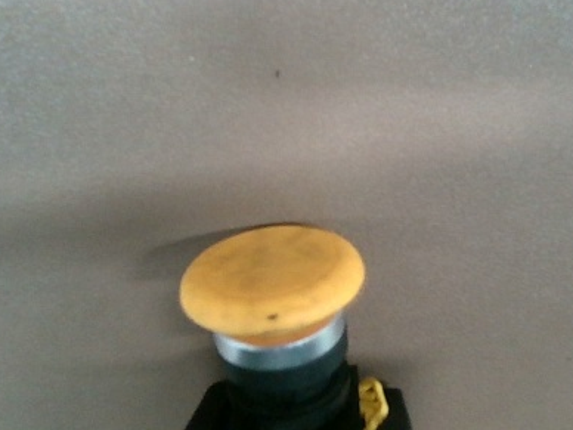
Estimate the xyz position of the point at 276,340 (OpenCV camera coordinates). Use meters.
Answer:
(-0.002, 0.025, 0.115)

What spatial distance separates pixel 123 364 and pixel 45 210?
1.75 inches

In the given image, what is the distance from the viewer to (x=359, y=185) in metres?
0.133

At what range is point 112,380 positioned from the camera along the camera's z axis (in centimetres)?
15.4

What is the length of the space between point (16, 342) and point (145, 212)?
50 millimetres

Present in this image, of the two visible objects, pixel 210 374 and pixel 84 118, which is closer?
pixel 84 118

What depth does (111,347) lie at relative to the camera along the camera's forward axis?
15.0cm

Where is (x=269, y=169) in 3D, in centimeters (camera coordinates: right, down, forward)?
(-0.4, -1.0, 13.2)

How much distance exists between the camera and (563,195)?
0.436 ft

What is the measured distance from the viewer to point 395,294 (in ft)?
0.470

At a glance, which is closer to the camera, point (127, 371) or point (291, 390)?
point (291, 390)

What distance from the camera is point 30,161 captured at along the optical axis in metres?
0.132

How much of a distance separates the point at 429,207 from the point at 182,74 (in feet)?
0.208

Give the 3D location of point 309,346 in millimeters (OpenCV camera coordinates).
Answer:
(5, 27, 118)

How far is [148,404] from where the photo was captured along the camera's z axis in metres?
0.156

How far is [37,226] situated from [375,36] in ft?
0.290

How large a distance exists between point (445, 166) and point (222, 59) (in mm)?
55

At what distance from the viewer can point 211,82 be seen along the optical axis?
0.125 metres

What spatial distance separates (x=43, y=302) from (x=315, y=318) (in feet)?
0.238

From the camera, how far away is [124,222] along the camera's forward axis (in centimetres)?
13.7
